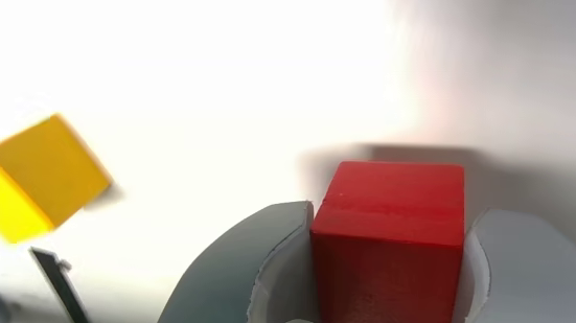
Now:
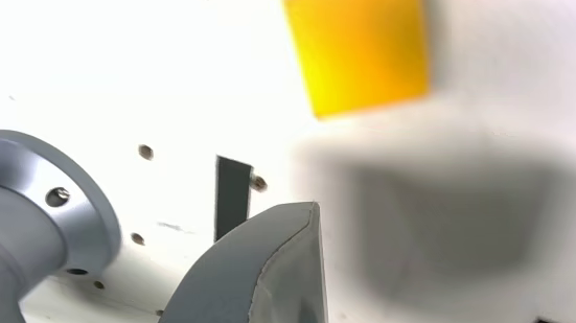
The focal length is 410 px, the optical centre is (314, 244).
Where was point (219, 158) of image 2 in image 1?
[31, 249]
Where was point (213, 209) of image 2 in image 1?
[48, 283]
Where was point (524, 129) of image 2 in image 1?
[196, 220]
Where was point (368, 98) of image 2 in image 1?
[24, 232]
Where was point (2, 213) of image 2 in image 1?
out of view
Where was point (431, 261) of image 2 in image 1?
hidden
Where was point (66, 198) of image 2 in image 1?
out of view
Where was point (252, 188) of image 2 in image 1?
[62, 268]
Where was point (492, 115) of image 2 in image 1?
[170, 212]
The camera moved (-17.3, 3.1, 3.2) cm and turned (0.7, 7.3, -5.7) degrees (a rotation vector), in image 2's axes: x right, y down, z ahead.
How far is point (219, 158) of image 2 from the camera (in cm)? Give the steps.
In image 1: (31, 249)
Lens distortion: small
Corrected for the turn = (31, 249) rotated by (-0.7, -7.3, 5.7) degrees = (-53, 221)
Shift in x = -53 − 219 = -272 px
Pixels from centre = -53 − 314 = -367 px
Depth = (focal length × move right − pixels from centre × move ahead) ÷ shift = (410 × (-17.3) − (-367) × 3.2) ÷ (-272) = (-7093 − (-1174.4)) ÷ (-272) = -5918.6 ÷ (-272) = 21.8 cm
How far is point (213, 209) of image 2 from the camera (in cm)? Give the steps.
In image 1: (48, 283)
Lens distortion: small
Corrected for the turn = (48, 283) rotated by (-0.7, -7.3, 5.7) degrees = (-37, 260)
Shift in x = -37 − 213 = -250 px
Pixels from centre = -37 − 314 = -351 px
Depth = (focal length × move right − pixels from centre × move ahead) ÷ shift = (410 × (-17.3) − (-351) × 3.2) ÷ (-250) = (-7093 − (-1123.2)) ÷ (-250) = -5969.8 ÷ (-250) = 23.9 cm
